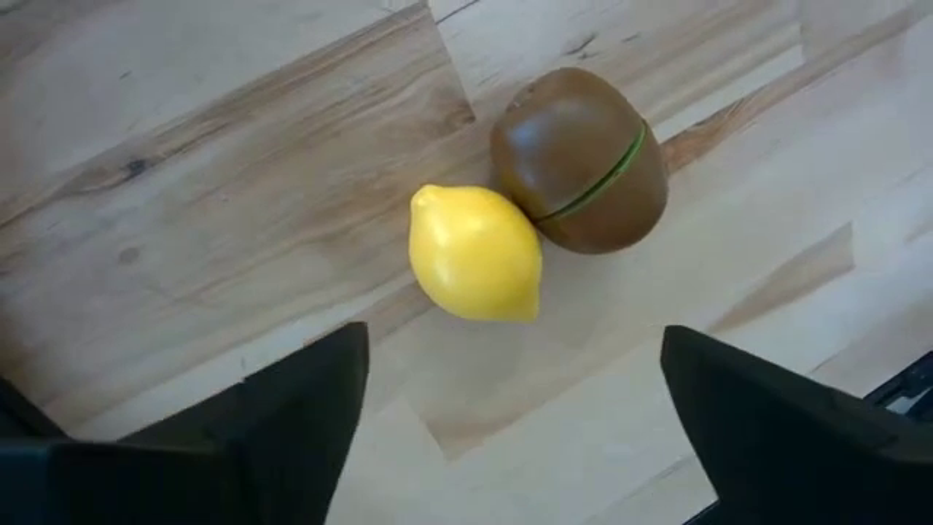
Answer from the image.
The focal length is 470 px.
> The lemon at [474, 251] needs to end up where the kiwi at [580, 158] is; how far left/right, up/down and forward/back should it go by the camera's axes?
right: 0.033 metres, up: 0.029 metres, back: 0.000 metres
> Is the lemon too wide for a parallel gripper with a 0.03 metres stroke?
yes
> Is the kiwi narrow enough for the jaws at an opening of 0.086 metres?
yes
